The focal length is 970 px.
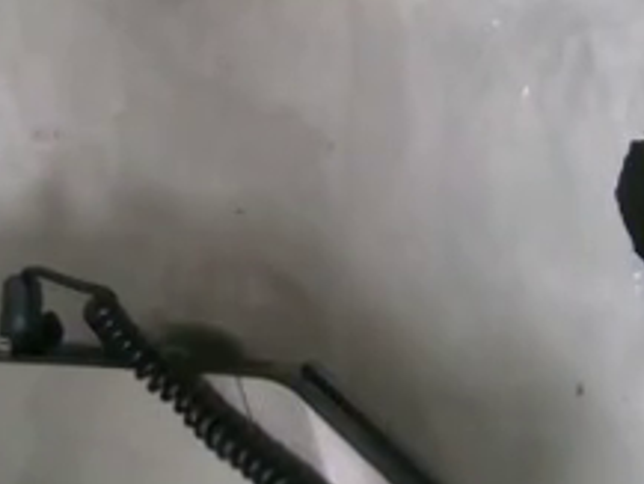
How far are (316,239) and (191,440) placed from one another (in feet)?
0.885

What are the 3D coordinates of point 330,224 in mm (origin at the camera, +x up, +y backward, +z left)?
(15, -755, -4)

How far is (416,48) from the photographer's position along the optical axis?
738 millimetres

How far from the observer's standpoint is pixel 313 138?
75.6 centimetres

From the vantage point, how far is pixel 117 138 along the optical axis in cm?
78.6

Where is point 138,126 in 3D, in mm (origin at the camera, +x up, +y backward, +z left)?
(95, -783, 152)

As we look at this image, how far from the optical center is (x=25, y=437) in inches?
21.11

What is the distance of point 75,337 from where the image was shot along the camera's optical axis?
57.2 centimetres

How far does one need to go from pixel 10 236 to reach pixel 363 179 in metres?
0.305

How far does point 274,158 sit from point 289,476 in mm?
316

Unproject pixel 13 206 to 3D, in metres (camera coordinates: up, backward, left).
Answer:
(0.030, -0.805, 0.264)

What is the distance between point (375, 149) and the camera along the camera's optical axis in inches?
29.40

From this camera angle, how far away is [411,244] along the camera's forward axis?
744 mm

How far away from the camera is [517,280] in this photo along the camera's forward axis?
2.396ft

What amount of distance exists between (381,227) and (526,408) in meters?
0.166

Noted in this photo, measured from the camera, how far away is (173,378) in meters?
0.519

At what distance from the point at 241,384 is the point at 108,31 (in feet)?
1.276
